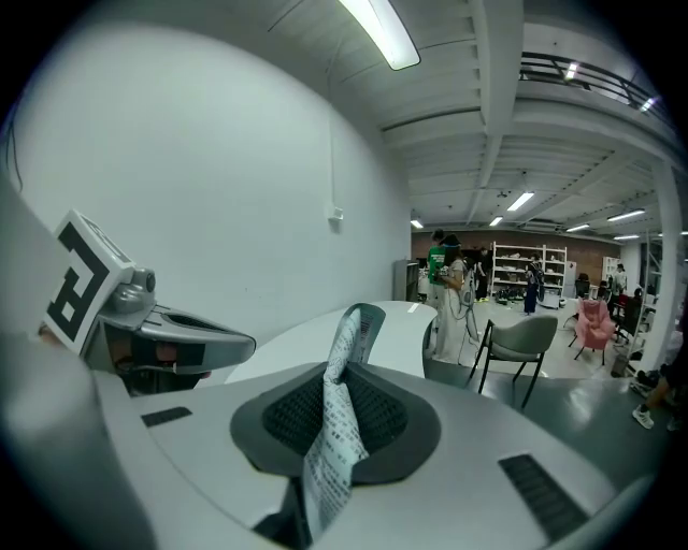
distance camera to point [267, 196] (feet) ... 1.9
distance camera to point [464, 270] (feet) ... 5.2
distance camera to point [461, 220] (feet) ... 13.7
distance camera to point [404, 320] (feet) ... 2.6
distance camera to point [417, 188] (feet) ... 9.6
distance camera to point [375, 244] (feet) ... 4.5
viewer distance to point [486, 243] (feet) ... 13.4
